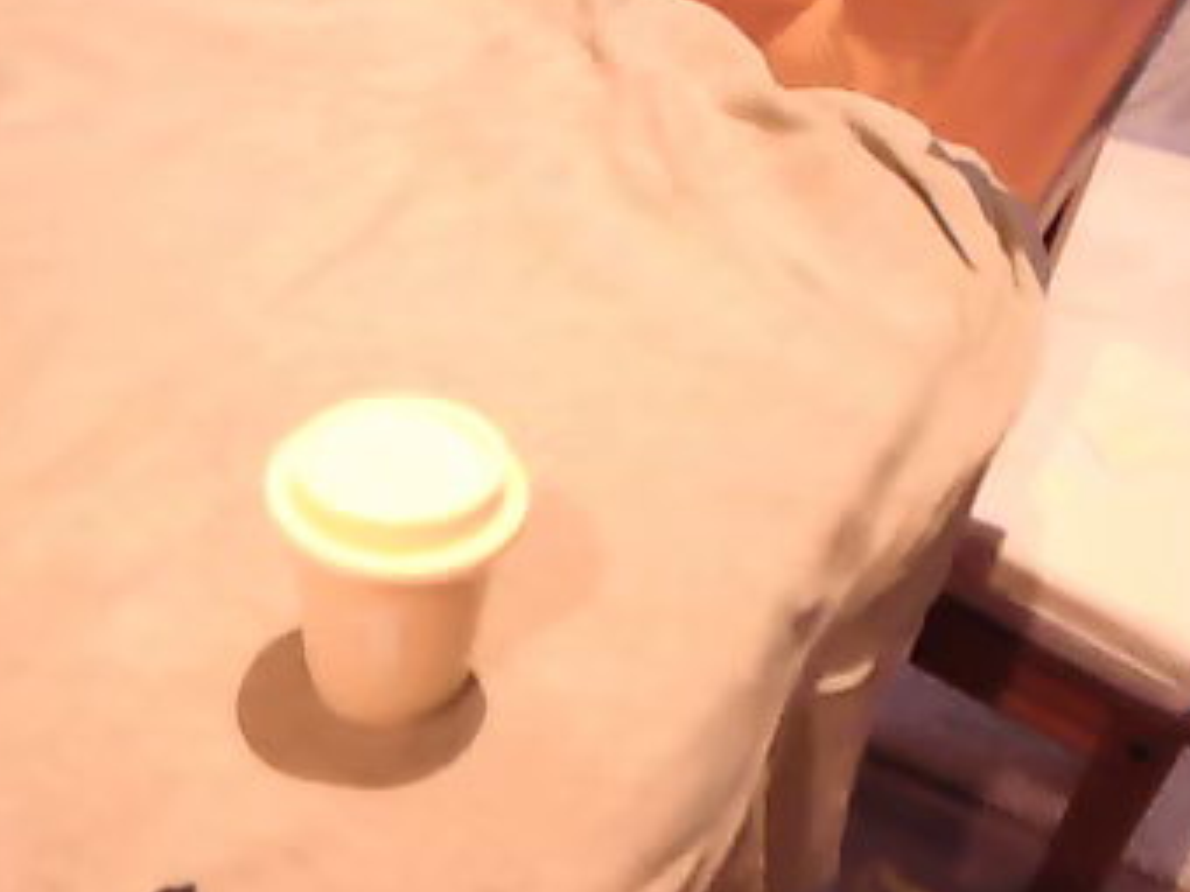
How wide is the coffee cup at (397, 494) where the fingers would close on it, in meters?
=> 0.031 m
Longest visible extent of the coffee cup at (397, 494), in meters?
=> 0.046 m
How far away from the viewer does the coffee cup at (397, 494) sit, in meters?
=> 0.211 m
